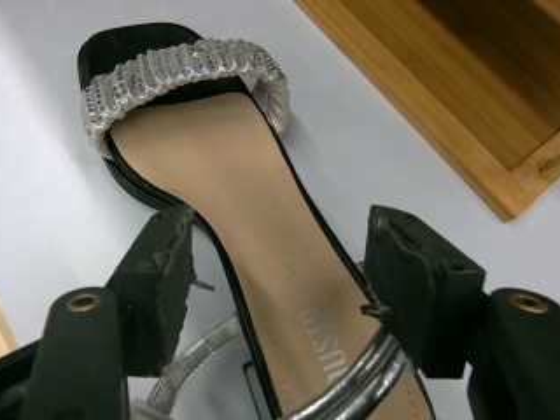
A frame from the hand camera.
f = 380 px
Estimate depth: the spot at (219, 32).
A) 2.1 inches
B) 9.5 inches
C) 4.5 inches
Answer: B) 9.5 inches
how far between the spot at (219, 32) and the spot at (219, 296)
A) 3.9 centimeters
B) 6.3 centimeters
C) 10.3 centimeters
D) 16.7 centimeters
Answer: D) 16.7 centimeters
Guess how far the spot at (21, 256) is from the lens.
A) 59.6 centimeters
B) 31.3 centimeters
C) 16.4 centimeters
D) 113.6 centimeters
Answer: C) 16.4 centimeters
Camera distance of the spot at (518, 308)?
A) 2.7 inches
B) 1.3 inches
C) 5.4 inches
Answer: A) 2.7 inches
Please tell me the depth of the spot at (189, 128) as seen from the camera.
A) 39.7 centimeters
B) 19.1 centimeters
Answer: B) 19.1 centimeters
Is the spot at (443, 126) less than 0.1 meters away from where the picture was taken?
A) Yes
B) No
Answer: B) No
